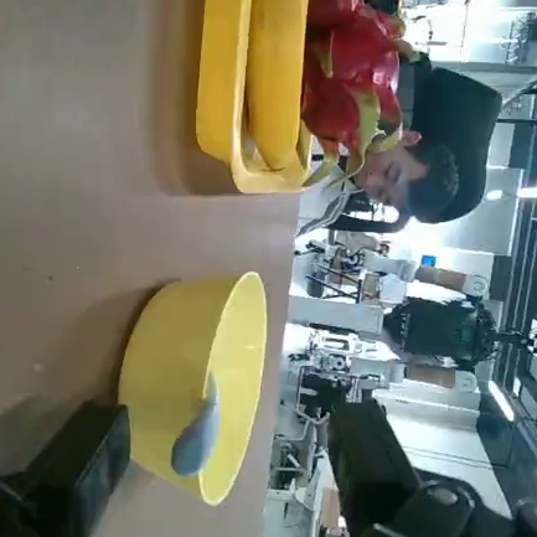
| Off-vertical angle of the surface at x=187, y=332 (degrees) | 17 |
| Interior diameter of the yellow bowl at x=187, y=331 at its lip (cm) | 11.1 |
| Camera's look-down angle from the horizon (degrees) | 11 |
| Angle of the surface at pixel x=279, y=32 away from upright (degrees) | 16 |
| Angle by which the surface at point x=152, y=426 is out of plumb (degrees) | 15 |
